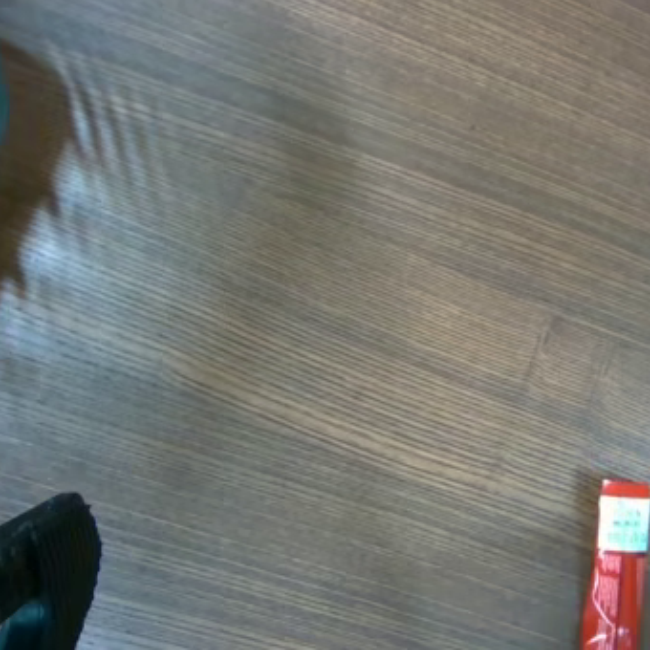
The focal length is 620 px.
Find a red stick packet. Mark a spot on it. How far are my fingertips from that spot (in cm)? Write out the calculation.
Where the fingertips would meet: at (401, 527), depth ~ 9.5 cm
Red stick packet: at (618, 580), depth ~ 30.4 cm
Forward = object depth - fingertip depth = 30.4 - 9.5 = 20.9 cm
Right of the fingertips ~ 10.5 cm
Down from the fingertips ~ 10.1 cm
Straight-line distance = sqrt(forward**2 + right**2 + down**2) = sqrt(20.9**2 + 10.5**2 + 10.1**2) = 25.5 cm
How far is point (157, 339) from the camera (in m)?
0.283
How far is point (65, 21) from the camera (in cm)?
29.4
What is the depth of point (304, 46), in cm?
31.4
